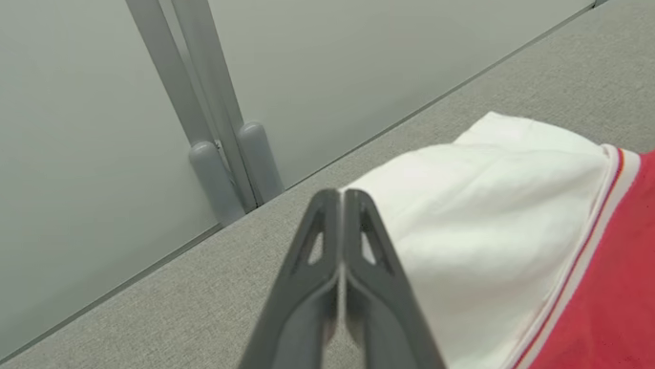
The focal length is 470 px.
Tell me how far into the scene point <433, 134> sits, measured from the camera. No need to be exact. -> 420 mm
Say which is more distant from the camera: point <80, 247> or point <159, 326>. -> point <80, 247>
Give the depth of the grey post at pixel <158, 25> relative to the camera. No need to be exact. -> 515 mm
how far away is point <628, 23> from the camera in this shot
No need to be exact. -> 531 mm
